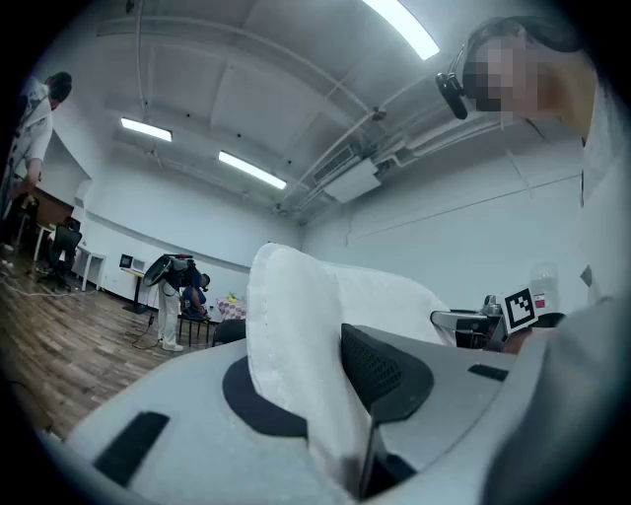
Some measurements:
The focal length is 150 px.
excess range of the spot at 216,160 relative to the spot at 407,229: 2.0 ft
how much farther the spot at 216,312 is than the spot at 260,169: 2.0 ft
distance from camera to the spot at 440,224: 4.9 ft
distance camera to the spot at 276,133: 6.8 ft
